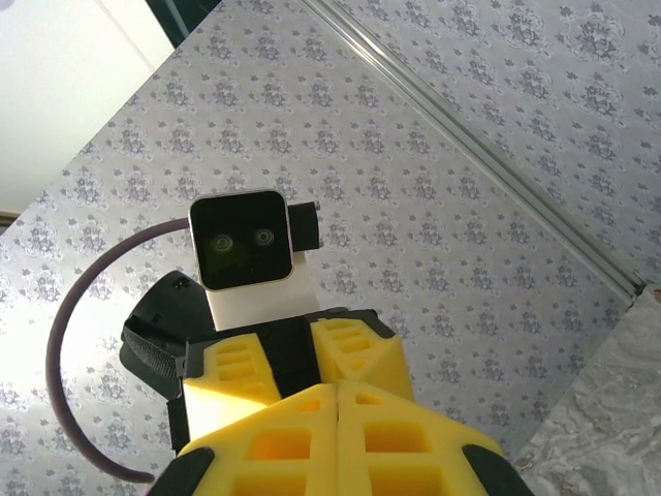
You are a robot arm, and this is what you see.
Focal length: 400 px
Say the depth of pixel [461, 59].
61.7 cm
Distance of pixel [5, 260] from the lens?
68.6 cm
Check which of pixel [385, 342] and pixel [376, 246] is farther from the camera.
Pixel [376, 246]
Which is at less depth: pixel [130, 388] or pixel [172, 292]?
Pixel [172, 292]
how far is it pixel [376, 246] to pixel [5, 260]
64.7 cm
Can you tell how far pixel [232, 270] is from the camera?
18.4 cm
